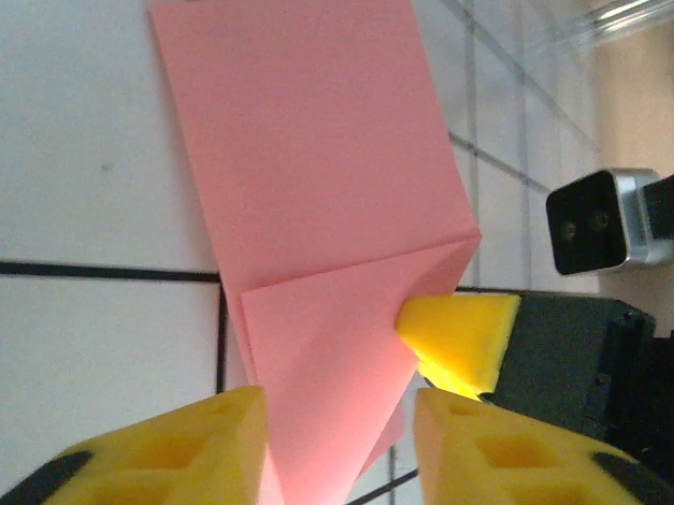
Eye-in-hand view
**Question:** I'm checking: the sheet at (313, 175) further than 90 mm from the camera?
**Answer:** Yep.

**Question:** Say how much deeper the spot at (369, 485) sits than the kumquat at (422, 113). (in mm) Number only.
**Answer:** Not found.

**Question:** Report the depth value at the spot at (636, 335). (in mm) Number only.
**Answer:** 144

